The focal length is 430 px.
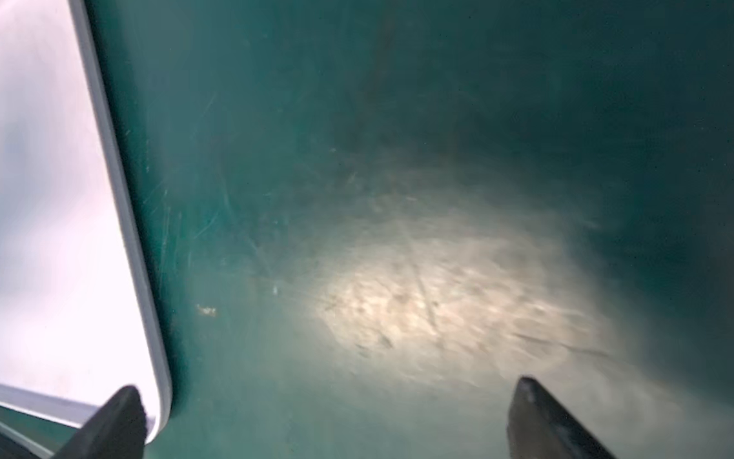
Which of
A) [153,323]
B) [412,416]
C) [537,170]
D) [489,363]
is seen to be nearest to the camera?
[537,170]

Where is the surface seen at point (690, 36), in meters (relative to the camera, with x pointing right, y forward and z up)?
(0.078, 0.110, 0.045)

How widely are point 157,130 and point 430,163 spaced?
14.2 centimetres

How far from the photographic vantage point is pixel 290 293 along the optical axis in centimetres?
19.0

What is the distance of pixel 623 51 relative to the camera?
11.6 centimetres

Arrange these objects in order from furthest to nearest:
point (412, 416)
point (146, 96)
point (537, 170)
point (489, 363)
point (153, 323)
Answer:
point (153, 323)
point (146, 96)
point (412, 416)
point (489, 363)
point (537, 170)

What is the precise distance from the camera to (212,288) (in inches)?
8.40

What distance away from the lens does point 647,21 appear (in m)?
0.112

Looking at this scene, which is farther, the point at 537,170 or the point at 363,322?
the point at 363,322

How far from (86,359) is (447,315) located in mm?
259

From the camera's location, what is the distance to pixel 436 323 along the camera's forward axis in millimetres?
162

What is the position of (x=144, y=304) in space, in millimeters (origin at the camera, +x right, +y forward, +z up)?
(-124, 237, -38)

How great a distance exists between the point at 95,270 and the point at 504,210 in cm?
24.5

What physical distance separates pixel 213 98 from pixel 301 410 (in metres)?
0.136

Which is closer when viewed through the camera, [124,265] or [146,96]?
[146,96]

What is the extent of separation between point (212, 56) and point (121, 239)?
0.365ft

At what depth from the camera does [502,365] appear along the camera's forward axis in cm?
15.5

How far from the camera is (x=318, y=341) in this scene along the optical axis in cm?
18.9

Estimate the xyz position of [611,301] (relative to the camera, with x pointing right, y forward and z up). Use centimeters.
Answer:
(6.7, 13.6, -1.7)

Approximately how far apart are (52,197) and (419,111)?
0.259 m

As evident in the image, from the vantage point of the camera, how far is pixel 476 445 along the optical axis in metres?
0.168

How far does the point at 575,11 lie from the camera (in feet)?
0.387

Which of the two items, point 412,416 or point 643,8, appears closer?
point 643,8
